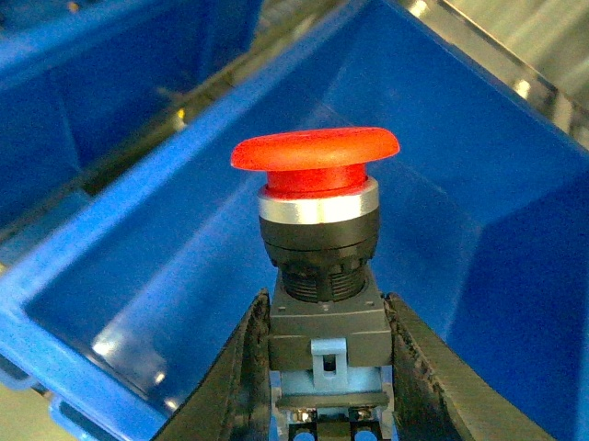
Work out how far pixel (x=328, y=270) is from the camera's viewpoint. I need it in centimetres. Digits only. 8.3
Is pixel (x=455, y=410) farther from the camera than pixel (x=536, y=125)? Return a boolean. False
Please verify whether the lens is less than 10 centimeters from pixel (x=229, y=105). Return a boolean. False
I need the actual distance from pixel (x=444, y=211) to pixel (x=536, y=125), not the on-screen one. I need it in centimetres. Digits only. 15.2
